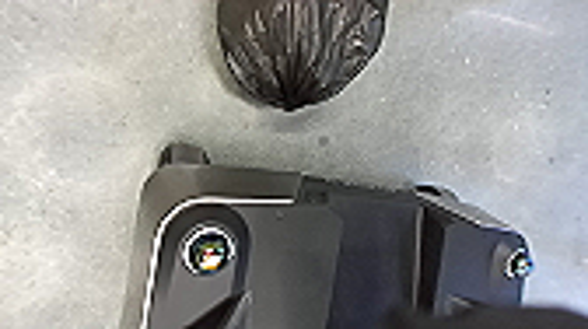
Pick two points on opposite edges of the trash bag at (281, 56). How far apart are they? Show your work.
Real span ≈ 22.6 cm
Opposite edges: (225, 56), (369, 56)
Span in pixels = 369 - 225 = 144 px
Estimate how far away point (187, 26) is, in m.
0.562
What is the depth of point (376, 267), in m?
0.497
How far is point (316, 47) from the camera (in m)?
0.449
